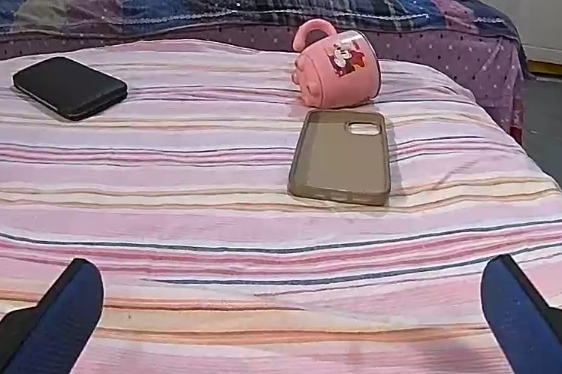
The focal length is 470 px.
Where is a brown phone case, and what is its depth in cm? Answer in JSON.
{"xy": [341, 161], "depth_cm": 37.6}
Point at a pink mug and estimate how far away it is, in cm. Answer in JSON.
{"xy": [336, 70], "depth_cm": 45.4}
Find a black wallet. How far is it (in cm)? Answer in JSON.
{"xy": [61, 84], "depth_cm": 48.0}
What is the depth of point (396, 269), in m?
0.263
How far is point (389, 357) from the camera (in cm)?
20.3
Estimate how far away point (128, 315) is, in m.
0.219
